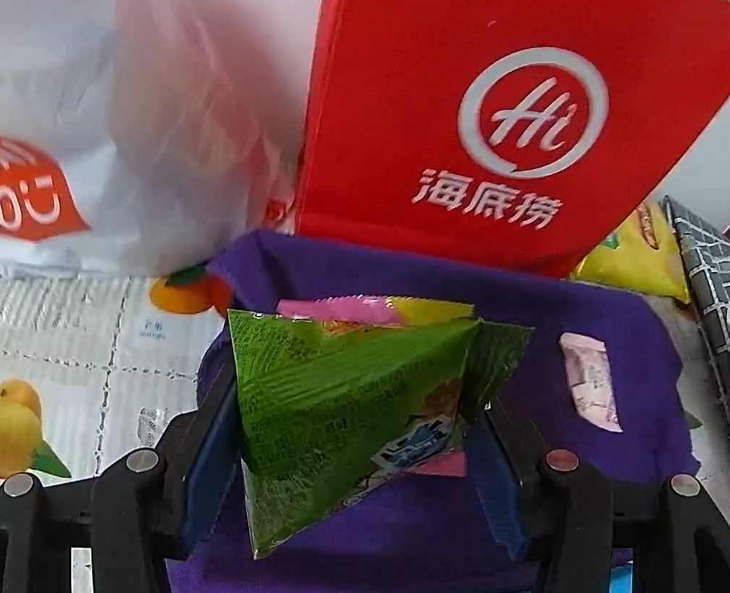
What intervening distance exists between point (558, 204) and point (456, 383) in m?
0.21

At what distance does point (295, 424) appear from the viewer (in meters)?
0.09

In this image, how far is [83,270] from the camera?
24.5 centimetres

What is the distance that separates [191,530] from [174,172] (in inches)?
7.03

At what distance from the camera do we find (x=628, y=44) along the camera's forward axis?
0.526 ft

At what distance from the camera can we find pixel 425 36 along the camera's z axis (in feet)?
0.55

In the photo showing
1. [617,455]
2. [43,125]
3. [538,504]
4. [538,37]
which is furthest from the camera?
[617,455]

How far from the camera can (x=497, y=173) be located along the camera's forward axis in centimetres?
24.0

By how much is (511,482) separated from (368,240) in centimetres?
22.8

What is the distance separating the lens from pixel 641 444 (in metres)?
0.28

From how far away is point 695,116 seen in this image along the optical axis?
0.620ft

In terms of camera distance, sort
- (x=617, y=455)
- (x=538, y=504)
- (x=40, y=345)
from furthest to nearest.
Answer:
(x=617, y=455) > (x=40, y=345) > (x=538, y=504)

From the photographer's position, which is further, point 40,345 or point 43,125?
point 40,345

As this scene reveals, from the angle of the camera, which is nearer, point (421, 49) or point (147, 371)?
point (421, 49)

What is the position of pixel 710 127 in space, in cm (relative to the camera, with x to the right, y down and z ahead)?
(39.7, -18.1, 36.1)

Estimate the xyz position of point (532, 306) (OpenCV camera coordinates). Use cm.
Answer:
(12.5, 0.9, 31.4)

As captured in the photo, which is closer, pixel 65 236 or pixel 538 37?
pixel 538 37

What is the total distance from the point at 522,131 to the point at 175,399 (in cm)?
24.3

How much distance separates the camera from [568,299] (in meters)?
0.31

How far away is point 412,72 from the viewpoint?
18.5 centimetres

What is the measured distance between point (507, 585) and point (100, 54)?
0.30 m

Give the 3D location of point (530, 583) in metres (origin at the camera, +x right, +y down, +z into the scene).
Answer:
(0.088, 0.154, 0.187)

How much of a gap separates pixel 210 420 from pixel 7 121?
0.15 meters
